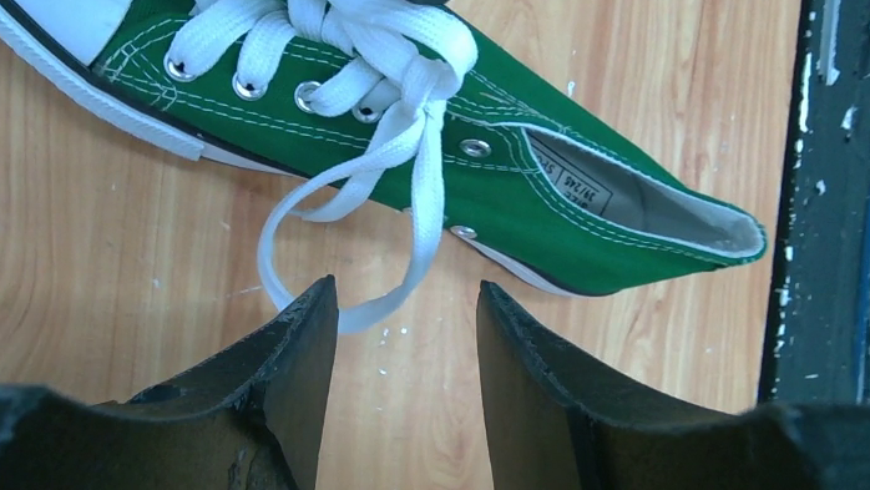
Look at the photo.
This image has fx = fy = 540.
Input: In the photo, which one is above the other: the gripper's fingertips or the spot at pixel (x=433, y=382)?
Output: The gripper's fingertips appear above the spot at pixel (x=433, y=382) in the photo.
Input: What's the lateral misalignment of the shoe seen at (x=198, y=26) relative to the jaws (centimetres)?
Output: Probably 5.5 centimetres to the left.
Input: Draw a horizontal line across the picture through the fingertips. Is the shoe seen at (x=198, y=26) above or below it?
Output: In the picture, the shoe seen at (x=198, y=26) is above the fingertips.
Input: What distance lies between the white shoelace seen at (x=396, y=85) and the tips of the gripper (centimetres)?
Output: The gap is 5.6 centimetres.
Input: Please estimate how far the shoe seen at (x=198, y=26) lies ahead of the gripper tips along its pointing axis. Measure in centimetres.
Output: Looks like 4.9 centimetres.
